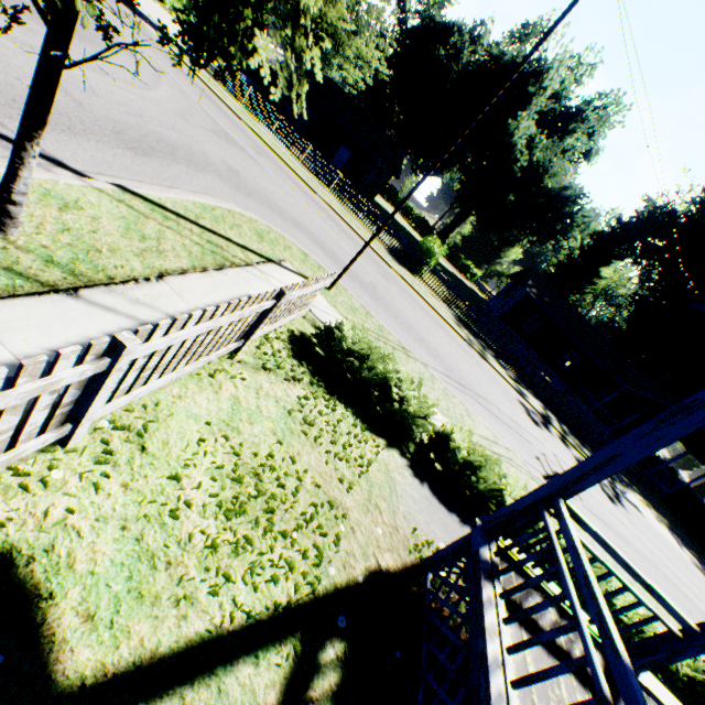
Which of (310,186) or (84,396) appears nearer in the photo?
(84,396)

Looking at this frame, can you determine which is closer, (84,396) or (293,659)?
(84,396)

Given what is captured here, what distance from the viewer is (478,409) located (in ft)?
39.2

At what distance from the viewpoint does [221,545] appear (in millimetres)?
3193

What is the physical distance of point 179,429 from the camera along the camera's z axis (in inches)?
147

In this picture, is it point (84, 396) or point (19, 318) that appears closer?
point (84, 396)

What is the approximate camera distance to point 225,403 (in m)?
4.43

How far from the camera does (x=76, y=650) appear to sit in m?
2.21

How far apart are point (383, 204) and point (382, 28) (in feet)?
161

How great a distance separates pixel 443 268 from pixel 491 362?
26.9m

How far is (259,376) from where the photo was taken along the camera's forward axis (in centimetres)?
525

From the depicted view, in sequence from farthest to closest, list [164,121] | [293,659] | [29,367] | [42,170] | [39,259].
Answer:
[164,121]
[42,170]
[39,259]
[293,659]
[29,367]

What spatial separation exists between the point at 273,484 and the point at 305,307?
3958mm

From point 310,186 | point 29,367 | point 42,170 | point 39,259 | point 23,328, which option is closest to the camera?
point 29,367

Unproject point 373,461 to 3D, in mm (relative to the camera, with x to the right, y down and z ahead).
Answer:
(344, 1737, 5645)

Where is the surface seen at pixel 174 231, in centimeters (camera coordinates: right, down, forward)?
(-313, -212, 620)

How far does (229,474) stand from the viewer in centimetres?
369

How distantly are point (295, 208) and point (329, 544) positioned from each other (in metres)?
12.4

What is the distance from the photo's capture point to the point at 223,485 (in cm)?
360

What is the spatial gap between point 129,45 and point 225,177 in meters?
8.34

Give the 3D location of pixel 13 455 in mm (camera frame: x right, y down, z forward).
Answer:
(-2314, 704, 2408)

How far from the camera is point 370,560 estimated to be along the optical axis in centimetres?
429

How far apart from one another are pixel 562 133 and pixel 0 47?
4282 centimetres
